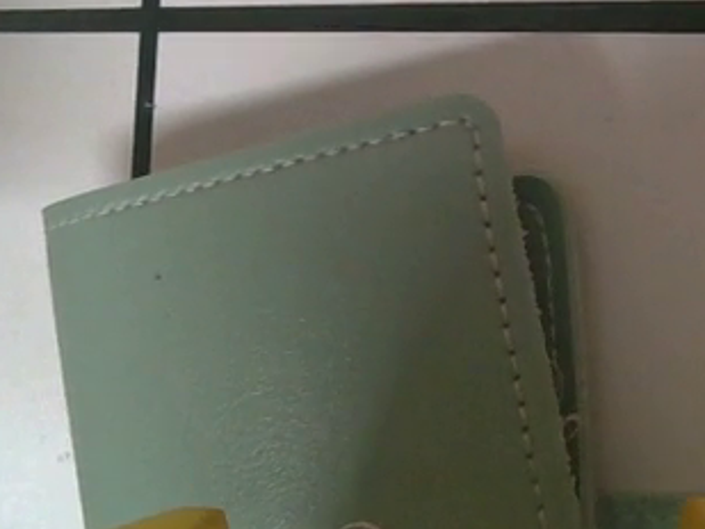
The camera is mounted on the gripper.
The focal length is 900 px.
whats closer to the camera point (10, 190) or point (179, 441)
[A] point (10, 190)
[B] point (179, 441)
[B] point (179, 441)
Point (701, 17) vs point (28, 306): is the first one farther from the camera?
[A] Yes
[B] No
[B] No
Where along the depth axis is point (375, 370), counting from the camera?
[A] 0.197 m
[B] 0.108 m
[B] 0.108 m
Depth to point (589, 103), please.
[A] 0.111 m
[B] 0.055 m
[A] 0.111 m
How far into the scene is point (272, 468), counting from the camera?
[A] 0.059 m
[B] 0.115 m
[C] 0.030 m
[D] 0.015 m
[B] 0.115 m
